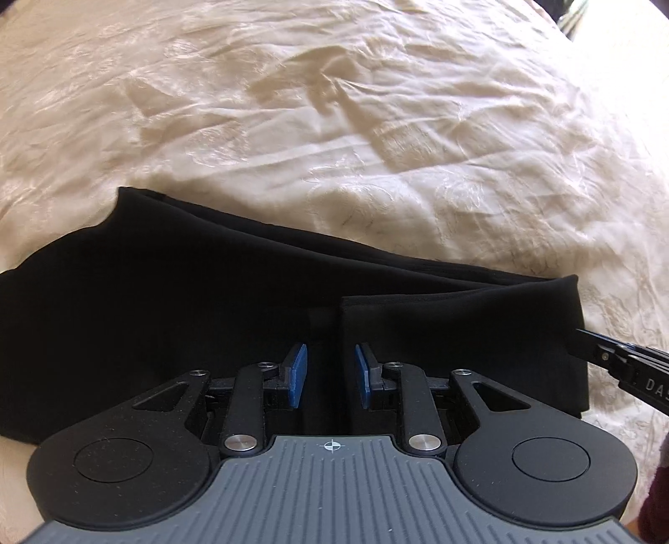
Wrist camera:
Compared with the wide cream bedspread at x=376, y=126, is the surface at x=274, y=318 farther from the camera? no
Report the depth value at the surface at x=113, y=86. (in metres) Maybe 0.244 metres.
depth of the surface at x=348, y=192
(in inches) Around 9.0 inches.
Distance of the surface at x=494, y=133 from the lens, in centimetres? Its depth is about 26.5 centimetres.
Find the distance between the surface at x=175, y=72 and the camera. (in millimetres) Estimated at 257 millimetres.
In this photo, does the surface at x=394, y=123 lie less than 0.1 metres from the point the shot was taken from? no
